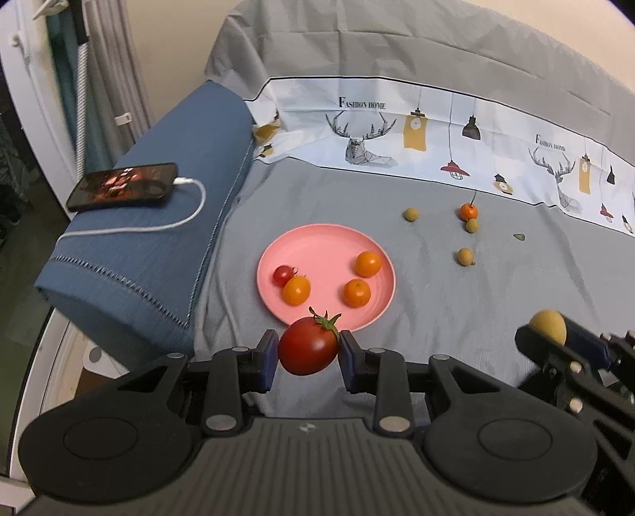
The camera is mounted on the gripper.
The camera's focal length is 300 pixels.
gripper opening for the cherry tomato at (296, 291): 4 cm.
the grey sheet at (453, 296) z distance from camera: 42 cm.
